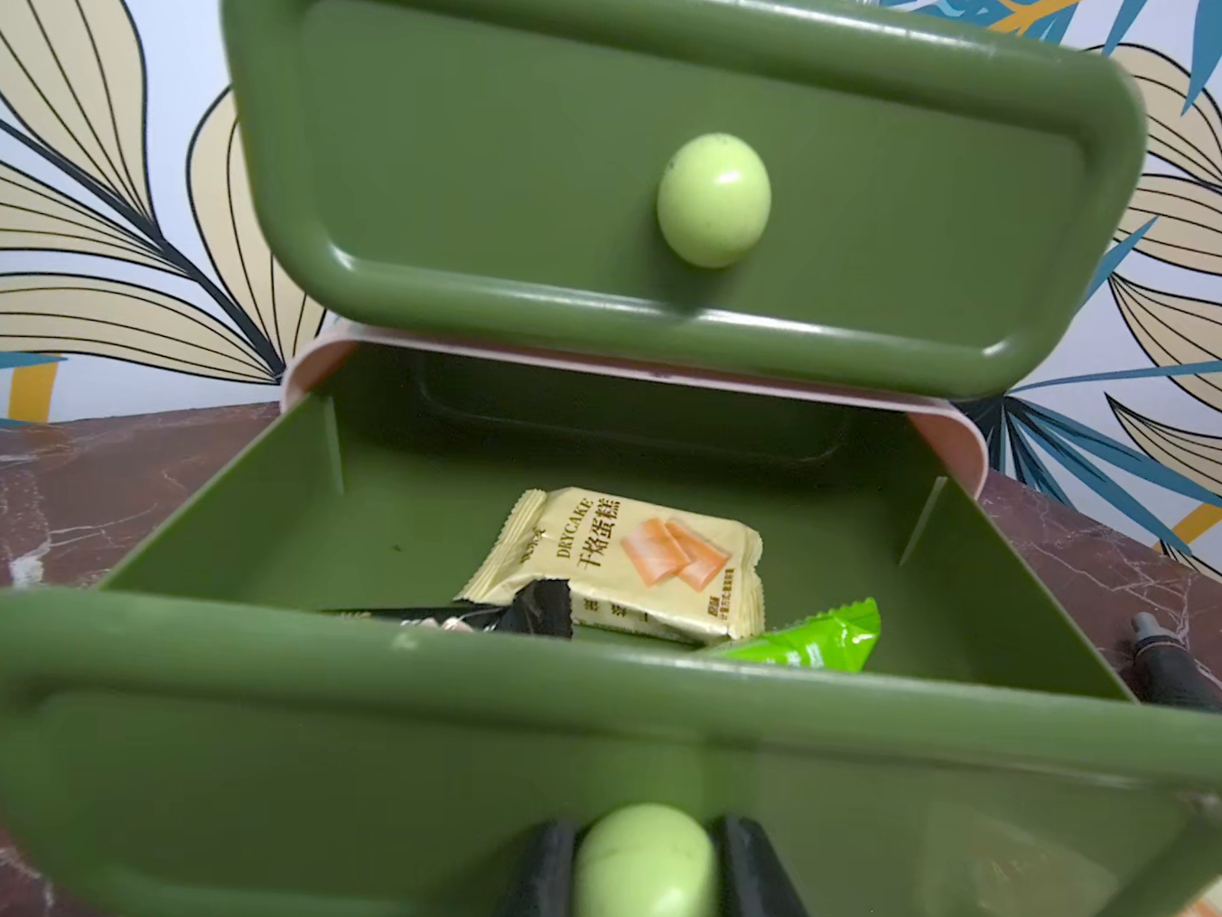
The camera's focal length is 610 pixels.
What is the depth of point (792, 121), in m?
0.128
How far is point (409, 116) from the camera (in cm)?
12.4
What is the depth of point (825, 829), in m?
0.091
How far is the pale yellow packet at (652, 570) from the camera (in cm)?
19.2
